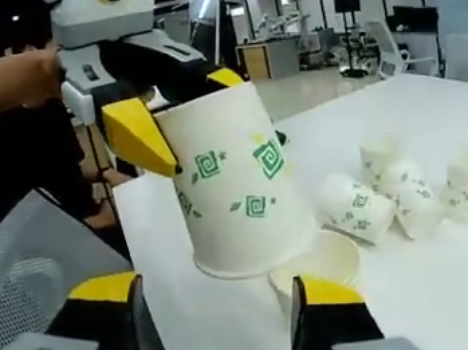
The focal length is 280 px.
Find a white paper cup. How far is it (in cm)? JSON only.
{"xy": [247, 212], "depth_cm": 12.9}
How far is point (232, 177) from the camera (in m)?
0.13
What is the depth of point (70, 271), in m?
0.27
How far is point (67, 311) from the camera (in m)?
0.07
